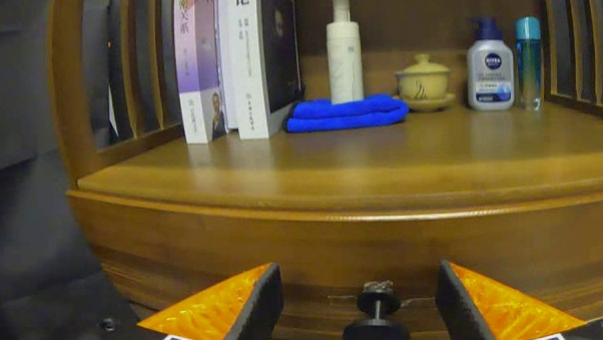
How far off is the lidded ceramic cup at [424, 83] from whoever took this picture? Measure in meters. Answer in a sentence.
In this image, the depth of the lidded ceramic cup at [424, 83] is roughly 0.363m.
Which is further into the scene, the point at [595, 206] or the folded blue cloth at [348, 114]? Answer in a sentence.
Of the pair the point at [595, 206] and the folded blue cloth at [348, 114], the one farther out is the folded blue cloth at [348, 114].
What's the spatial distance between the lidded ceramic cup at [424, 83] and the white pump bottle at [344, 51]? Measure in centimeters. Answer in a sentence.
Taking depth into account, the lidded ceramic cup at [424, 83] and the white pump bottle at [344, 51] are 10.8cm apart.
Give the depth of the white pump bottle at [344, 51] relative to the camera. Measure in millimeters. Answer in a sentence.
The white pump bottle at [344, 51] appears at a camera distance of 366mm.
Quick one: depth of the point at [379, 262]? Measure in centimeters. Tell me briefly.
The point at [379, 262] sits 16.9cm from the camera.
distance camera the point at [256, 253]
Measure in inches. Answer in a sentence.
The range from the camera to the point at [256, 253] is 7.4in.
